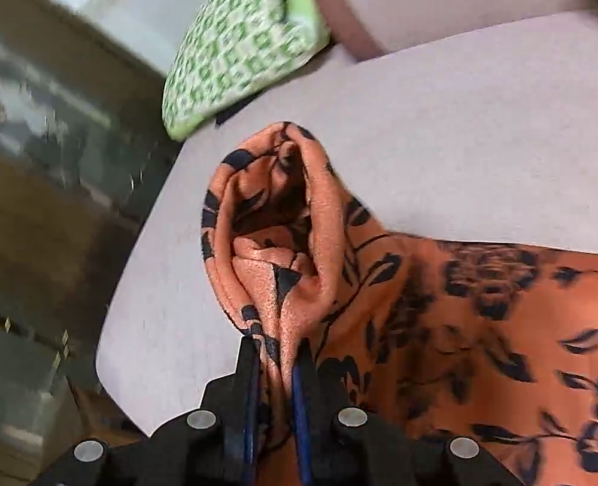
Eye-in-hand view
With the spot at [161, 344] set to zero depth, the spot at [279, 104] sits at 13.1 cm.
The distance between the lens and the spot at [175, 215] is 80.1 cm.
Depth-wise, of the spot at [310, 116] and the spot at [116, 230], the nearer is the spot at [310, 116].
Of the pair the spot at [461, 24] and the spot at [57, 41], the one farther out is the spot at [57, 41].
